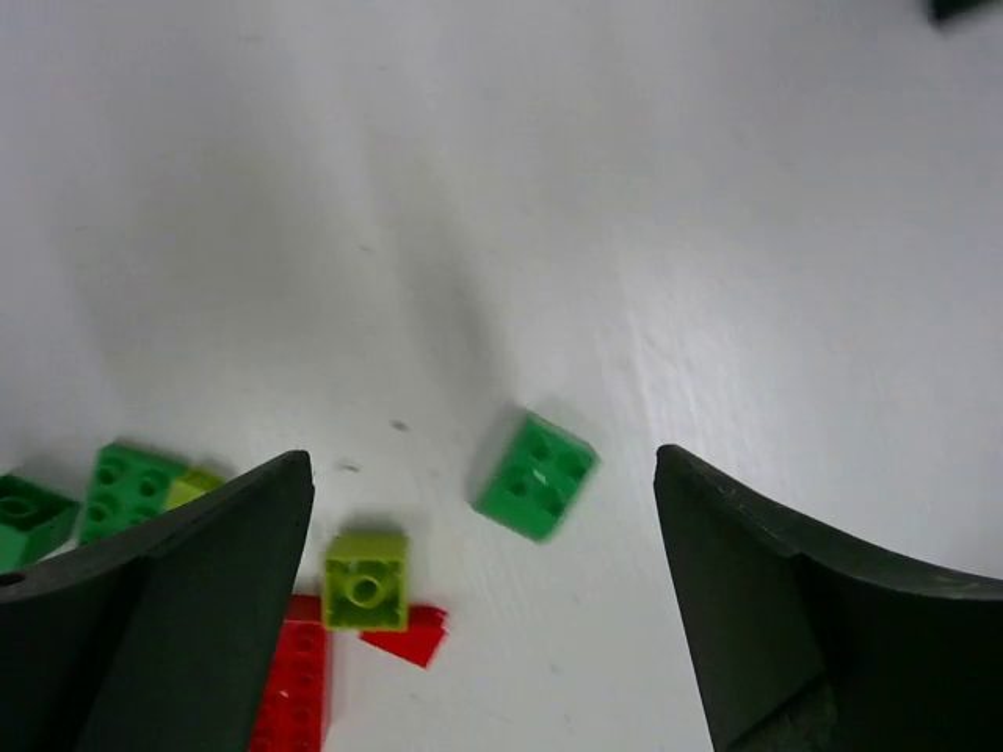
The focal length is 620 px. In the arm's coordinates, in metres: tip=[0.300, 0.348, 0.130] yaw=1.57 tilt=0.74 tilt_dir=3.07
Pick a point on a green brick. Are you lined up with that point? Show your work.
Green brick: at (364, 594)
Spot straight below the gripper: (476, 394)
Offset right in the picture ≈ -0.046 m
Offset up in the picture ≈ -0.076 m
Picture right, in the arm's axes = (cos(yaw), sin(yaw)) = (cos(1.57), sin(1.57)) = (0.001, 1.000)
Picture up, in the arm's axes = (-sin(yaw), cos(yaw)) = (-1.000, 0.001)
Move = offset right · picture right + offset up · picture up = -0.046 · (0.001, 1.000) + (-0.076) · (-1.000, 0.001) = (0.076, -0.046) m
New position = tip + move = (0.300, 0.348) + (0.076, -0.046) = (0.376, 0.302) m
Length of the move = √(0.076² + (-0.046)²) = 0.089 m
Lined up (within 0.02 m)? 0.089 ≥ 0.02, so no
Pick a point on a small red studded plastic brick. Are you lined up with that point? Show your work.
Small red studded plastic brick: at (416, 646)
Spot straight below the gripper: (476, 394)
Offset right in the picture ≈ -0.027 m
Offset up in the picture ≈ -0.102 m
Picture right, in the arm's axes = (cos(yaw), sin(yaw)) = (cos(1.57), sin(1.57)) = (0.001, 1.000)
Picture up, in the arm's axes = (-sin(yaw), cos(yaw)) = (-1.000, 0.001)
Move = offset right · picture right + offset up · picture up = -0.027 · (0.001, 1.000) + (-0.102) · (-1.000, 0.001) = (0.102, -0.027) m
New position = tip + move = (0.300, 0.348) + (0.102, -0.027) = (0.402, 0.321) m
Length of the move = √(0.102² + (-0.027)²) = 0.106 m
Lined up (within 0.02 m)? 0.106 ≥ 0.02, so no
